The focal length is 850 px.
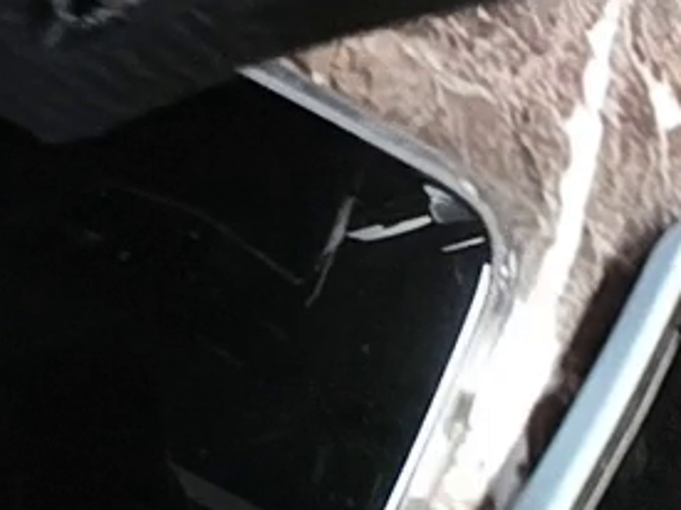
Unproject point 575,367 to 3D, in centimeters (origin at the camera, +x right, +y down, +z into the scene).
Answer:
(3.5, 1.6, 12.2)

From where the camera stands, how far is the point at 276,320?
4.06 inches

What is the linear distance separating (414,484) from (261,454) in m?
0.020

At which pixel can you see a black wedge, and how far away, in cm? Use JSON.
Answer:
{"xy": [82, 3], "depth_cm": 7.9}

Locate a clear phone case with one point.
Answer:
[466,370]

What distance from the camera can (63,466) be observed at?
92 mm

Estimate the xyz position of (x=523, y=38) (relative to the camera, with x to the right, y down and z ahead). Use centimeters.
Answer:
(3.0, -3.4, 13.3)

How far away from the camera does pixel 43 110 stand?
0.089 metres

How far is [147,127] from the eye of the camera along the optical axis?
104 mm

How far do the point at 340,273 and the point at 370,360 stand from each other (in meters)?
0.011

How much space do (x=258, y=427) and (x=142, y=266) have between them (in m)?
0.024

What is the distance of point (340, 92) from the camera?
122mm

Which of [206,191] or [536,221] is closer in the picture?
[206,191]

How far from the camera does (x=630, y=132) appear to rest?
0.134 meters

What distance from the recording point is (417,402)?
106 millimetres

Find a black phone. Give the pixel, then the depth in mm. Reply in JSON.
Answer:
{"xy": [8, 300], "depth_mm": 94}

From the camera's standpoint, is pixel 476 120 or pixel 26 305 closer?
pixel 26 305

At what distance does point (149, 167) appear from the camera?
10.3cm

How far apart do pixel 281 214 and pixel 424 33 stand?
0.138 ft
